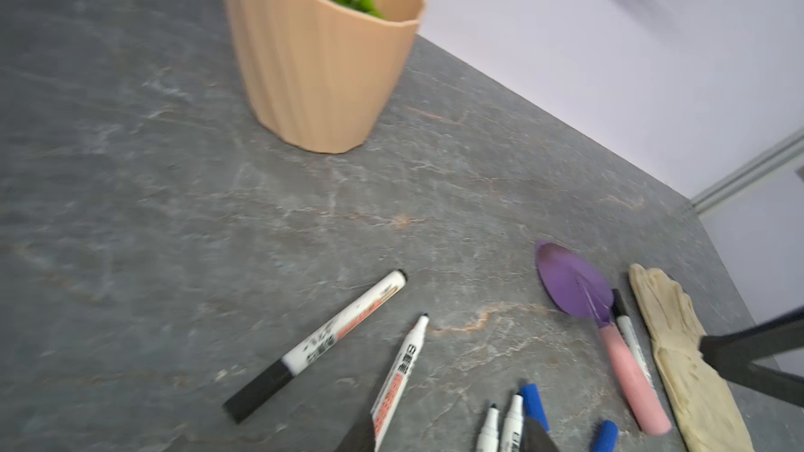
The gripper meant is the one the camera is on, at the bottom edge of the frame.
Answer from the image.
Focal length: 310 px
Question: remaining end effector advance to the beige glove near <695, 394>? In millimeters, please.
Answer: About 190 mm.

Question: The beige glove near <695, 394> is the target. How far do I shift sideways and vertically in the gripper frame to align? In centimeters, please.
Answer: The gripper should go 30.0 cm to the right and 19.6 cm down.

